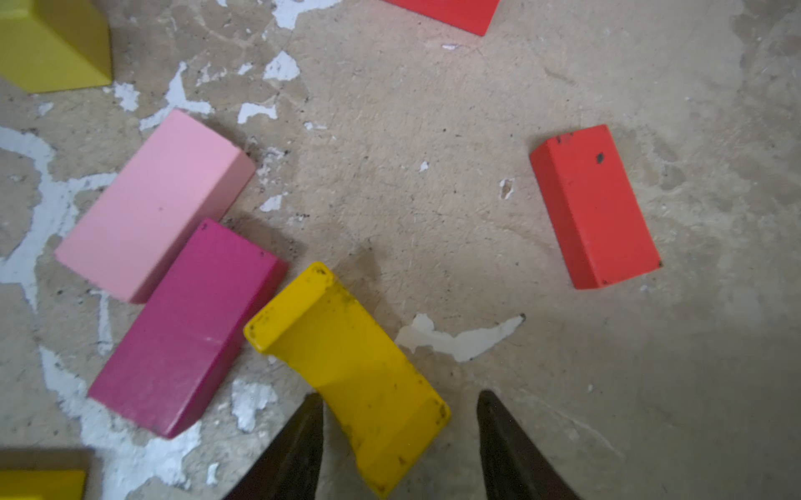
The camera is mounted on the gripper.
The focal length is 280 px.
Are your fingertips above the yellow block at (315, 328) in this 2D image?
no
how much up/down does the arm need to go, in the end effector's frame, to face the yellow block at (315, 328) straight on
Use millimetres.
up: 29
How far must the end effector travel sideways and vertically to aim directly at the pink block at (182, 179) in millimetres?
left: 74 and up: 63
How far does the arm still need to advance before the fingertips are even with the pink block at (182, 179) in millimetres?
36
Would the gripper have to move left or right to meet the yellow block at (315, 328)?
left
